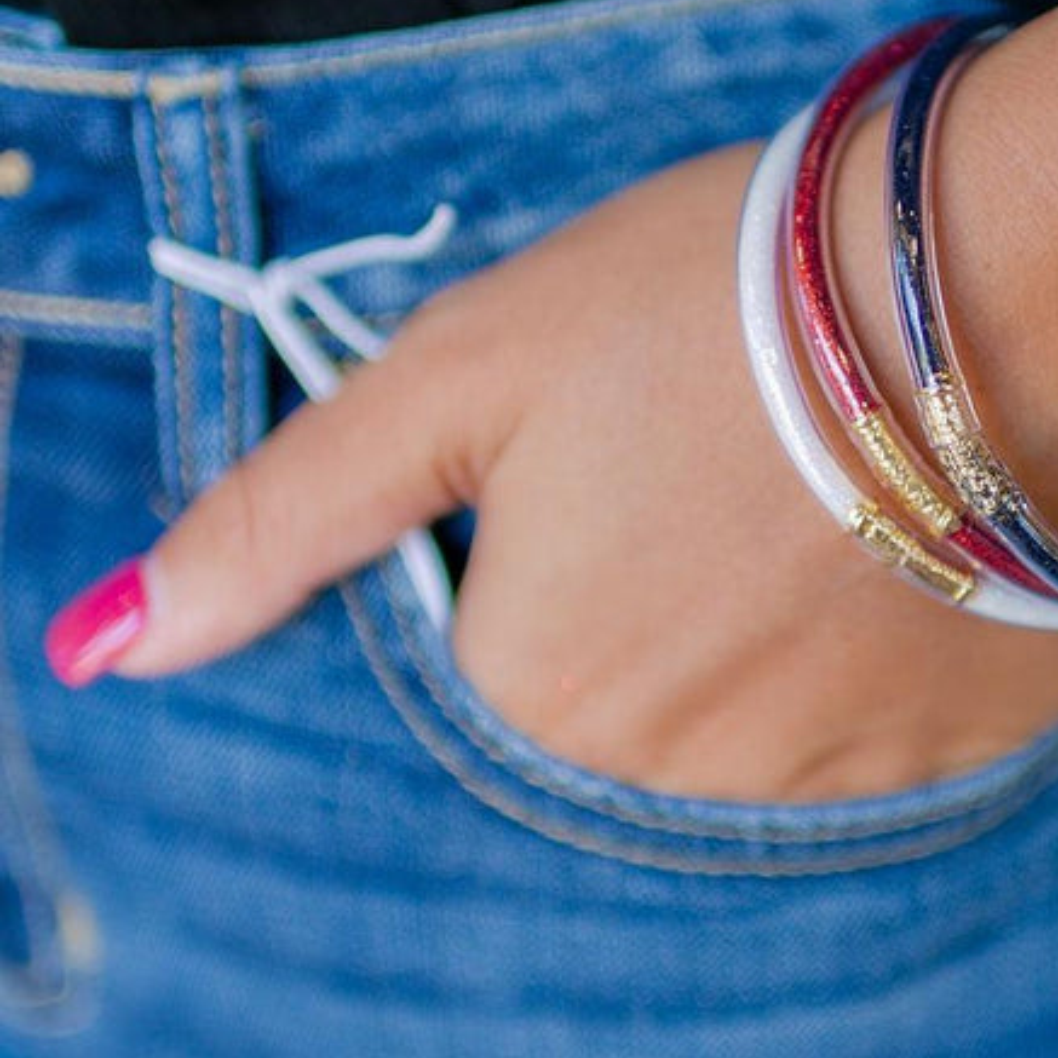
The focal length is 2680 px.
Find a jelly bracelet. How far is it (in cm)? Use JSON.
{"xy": [969, 446], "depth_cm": 28.5}
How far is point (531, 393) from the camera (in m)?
0.30
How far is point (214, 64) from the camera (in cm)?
30.9
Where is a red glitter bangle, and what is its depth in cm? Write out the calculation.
Location: (836, 325)
Endpoints: (831, 85), (974, 565)
Apparent size = √((974 − 831)² + (565 − 85)²) = 501 px
Actual size ≈ 5.3 cm
Distance from the camera = focal length × actual size / apparent size = 2680 × 5.3 / 501 = 28.4 cm
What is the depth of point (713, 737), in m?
0.31
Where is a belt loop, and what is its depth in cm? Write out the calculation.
Location: (190, 323)
Endpoints: (194, 73), (204, 485)
Apparent size = √((204 − 194)² + (485 − 73)²) = 412 px
Actual size ≈ 4.8 cm
Distance from the camera = focal length × actual size / apparent size = 2680 × 4.8 / 412 = 31.2 cm
